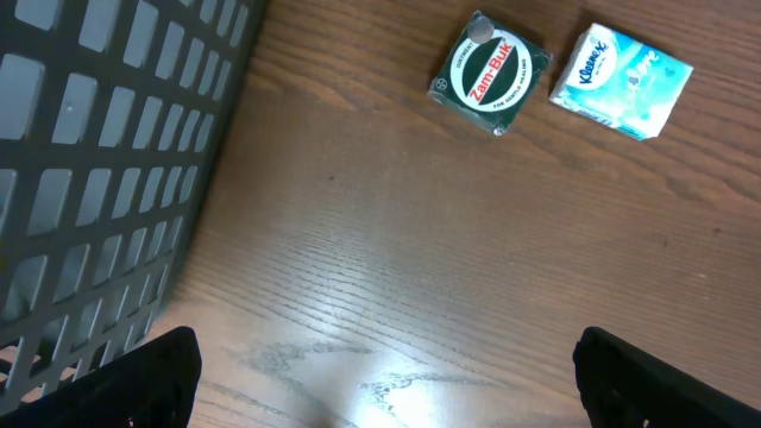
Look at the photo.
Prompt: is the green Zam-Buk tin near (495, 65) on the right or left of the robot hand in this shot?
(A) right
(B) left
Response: A

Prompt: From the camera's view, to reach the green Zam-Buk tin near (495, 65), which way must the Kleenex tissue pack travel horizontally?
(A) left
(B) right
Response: A

